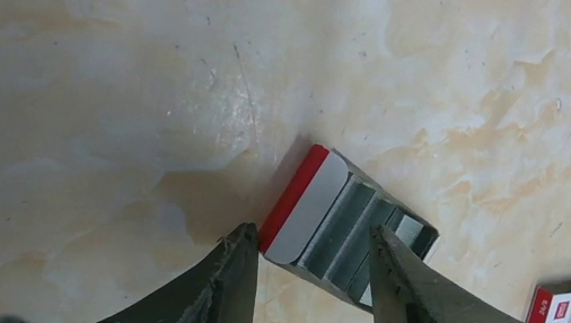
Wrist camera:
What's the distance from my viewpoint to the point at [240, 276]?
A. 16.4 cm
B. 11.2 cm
B
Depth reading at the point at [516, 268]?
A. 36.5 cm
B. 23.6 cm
B
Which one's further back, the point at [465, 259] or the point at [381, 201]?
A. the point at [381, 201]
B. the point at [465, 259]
B
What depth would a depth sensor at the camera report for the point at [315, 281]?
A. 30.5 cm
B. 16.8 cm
B
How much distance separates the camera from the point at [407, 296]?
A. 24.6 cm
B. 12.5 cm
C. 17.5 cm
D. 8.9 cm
D
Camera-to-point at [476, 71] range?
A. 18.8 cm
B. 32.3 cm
A
